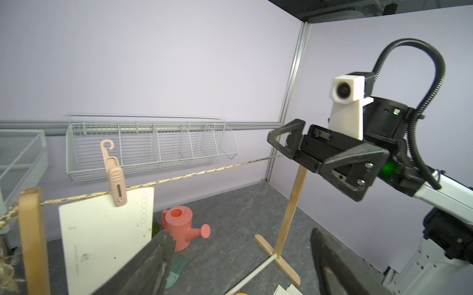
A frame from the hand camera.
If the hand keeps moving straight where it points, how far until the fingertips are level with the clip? 10 cm.
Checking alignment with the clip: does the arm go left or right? Left.
